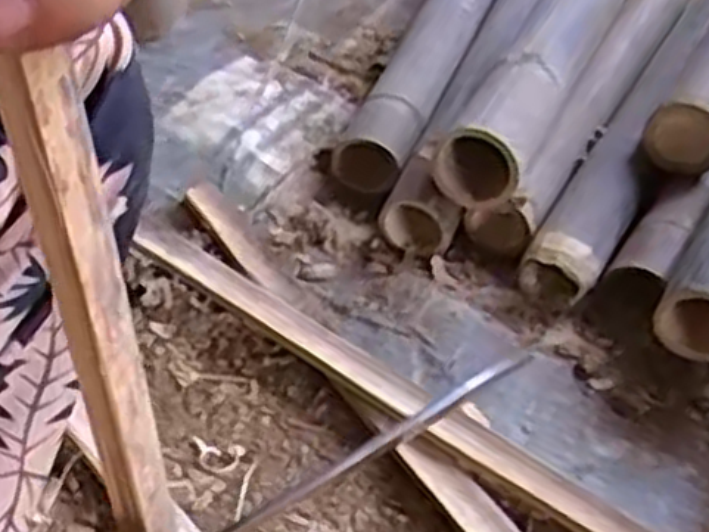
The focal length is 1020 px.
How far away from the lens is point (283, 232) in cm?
84.6

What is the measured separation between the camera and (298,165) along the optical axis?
92.2cm

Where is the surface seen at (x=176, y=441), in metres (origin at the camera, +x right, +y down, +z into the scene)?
(-0.126, 0.124, 0.703)

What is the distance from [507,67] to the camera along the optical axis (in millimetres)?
840

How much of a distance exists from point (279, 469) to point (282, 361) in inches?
3.61

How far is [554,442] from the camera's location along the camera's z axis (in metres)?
0.722

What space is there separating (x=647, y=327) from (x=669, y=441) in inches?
3.65

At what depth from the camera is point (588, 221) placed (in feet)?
2.705

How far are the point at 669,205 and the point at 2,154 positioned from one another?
1.920 ft

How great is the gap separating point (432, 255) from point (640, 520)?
10.58 inches

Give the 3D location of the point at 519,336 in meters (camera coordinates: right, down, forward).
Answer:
(0.126, 0.057, 0.803)

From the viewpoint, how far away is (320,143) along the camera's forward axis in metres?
0.923

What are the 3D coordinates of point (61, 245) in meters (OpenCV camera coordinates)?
(-0.060, -0.004, 0.205)

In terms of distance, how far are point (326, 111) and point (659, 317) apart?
0.381 metres

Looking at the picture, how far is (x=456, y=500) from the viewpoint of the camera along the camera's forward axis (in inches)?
26.59

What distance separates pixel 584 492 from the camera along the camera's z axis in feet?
2.254

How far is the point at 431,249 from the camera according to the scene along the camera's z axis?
2.756 feet

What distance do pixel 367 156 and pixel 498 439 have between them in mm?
285
